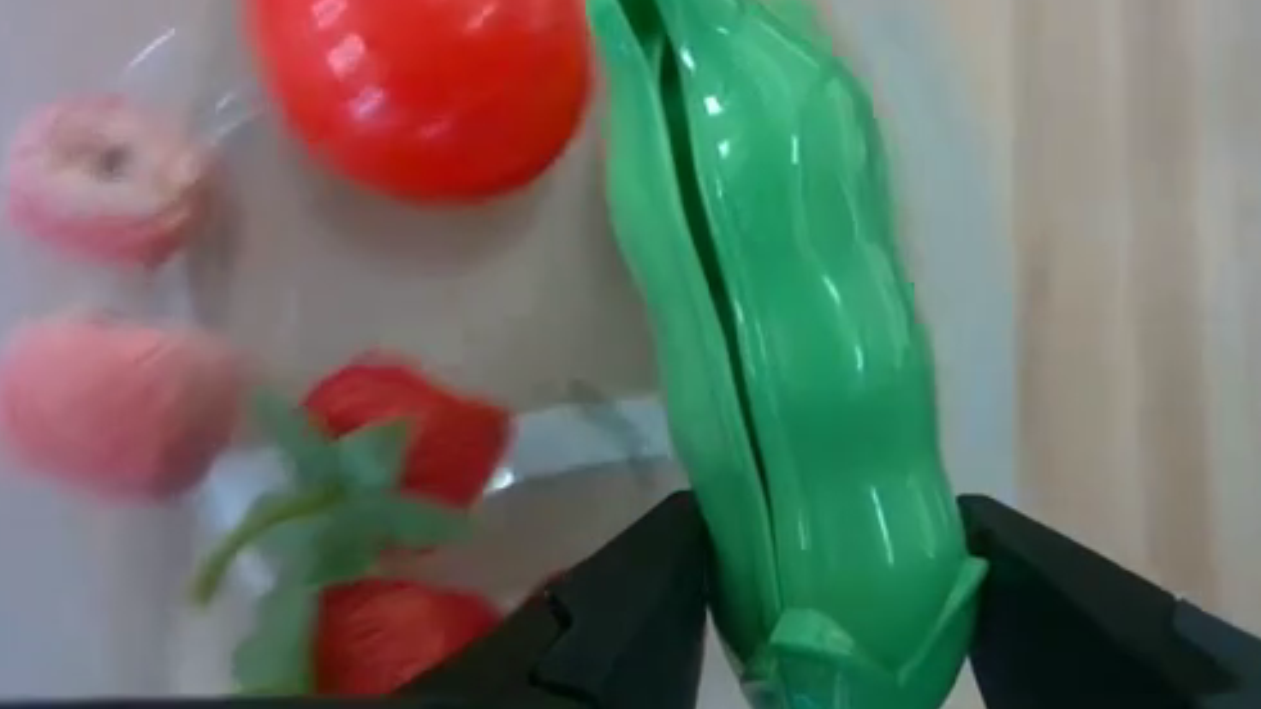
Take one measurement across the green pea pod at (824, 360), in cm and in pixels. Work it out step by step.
Physical size ≈ 3.1 cm
Edges: (667, 400), (923, 336)
Size in the image = sqrt((923 - 667)^2 + (400 - 336)^2) = 264 px
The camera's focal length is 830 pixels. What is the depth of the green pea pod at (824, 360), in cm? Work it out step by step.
Distance = focal length * physical size / size in the image = 830 * 3.1 / 264 = 9.7 cm
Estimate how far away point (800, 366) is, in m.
0.09
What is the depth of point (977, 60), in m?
0.27
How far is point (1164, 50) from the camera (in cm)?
30.3
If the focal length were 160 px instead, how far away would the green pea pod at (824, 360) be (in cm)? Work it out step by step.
Distance = focal length * physical size / size in the image = 160 * 3.1 / 264 = 1.9 cm
